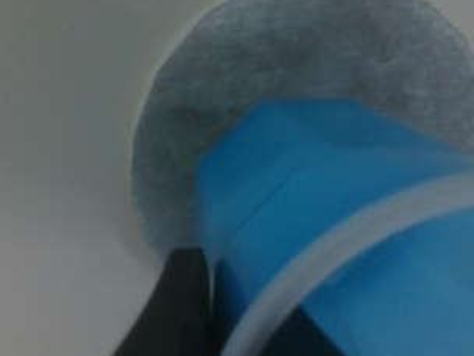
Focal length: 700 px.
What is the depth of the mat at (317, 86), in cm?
17.6
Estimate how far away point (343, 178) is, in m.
0.18
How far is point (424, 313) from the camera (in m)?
0.19
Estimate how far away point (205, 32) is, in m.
0.17
